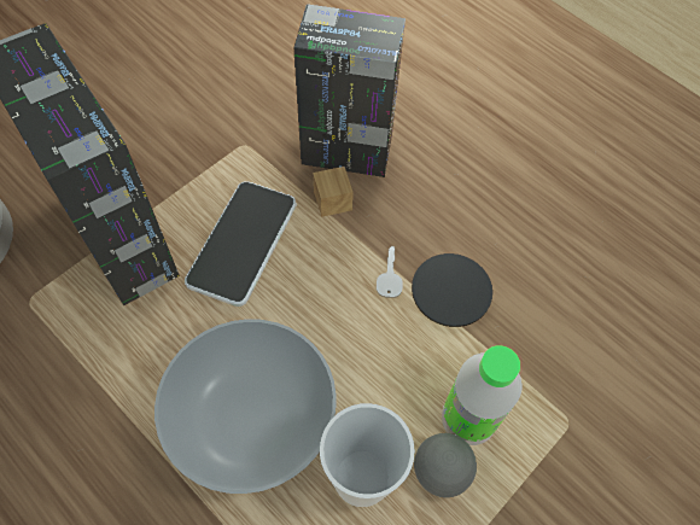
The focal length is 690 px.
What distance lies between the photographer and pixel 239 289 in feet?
2.332

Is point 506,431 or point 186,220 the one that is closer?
point 506,431

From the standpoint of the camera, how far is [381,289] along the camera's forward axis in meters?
0.719

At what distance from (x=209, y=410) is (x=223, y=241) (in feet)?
0.603

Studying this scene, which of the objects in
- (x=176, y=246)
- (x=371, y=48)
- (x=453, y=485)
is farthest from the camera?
(x=176, y=246)

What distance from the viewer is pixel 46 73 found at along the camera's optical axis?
1.874 ft

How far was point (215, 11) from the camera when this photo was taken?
0.923 metres

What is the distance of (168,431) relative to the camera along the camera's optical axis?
2.002 ft

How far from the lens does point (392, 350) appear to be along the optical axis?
0.690 m

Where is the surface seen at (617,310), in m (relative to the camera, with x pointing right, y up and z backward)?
(0.281, -0.051, -0.717)

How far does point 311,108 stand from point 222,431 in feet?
1.096

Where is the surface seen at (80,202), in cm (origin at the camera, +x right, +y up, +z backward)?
(-21.6, 4.8, -55.8)

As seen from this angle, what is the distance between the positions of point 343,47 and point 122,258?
0.935 feet

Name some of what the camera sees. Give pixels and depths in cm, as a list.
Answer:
- bowl [244,406]: 65.5 cm
- bottle [483,395]: 54.9 cm
- coaster [451,290]: 72.0 cm
- key [389,280]: 72.4 cm

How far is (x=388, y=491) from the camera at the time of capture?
524 mm

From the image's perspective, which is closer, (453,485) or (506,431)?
(453,485)

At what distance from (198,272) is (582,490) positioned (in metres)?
0.431

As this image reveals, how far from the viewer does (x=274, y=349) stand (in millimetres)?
665
